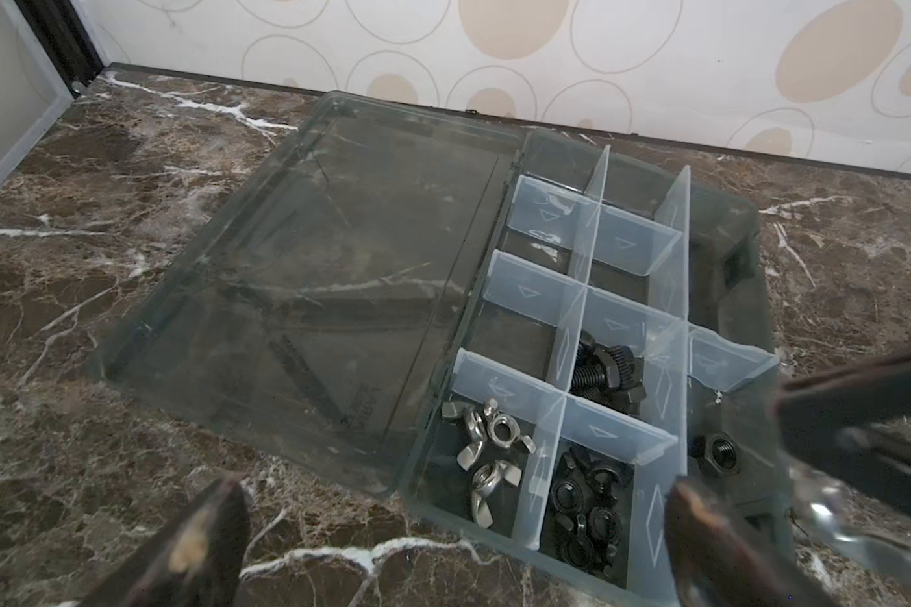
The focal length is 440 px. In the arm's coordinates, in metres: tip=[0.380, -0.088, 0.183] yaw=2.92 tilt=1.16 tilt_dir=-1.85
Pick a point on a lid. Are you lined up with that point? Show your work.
Lid: pixel (286, 339)
Where the gripper would land, going straight down: (405, 578)
Error right in the image ~ -0.090 m
Error up in the image ~ 0.124 m
Image right, in the arm's axes = (cos(yaw), sin(yaw)) = (cos(2.92), sin(2.92)) = (-0.976, 0.220)
Image up, in the arm's axes = (-sin(yaw), cos(yaw)) = (-0.220, -0.976)
Move = error right * image right + error up * image up = -0.090 * (-0.976, 0.220) + 0.124 * (-0.220, -0.976) = (0.061, -0.141) m
New position = tip + move = (0.380, -0.088) + (0.061, -0.141) = (0.441, -0.229) m
Length of the move = sqrt(0.061**2 + (-0.141)**2) = 0.154 m
Lined up (within 0.02 m)? 0.154 >= 0.02, so no
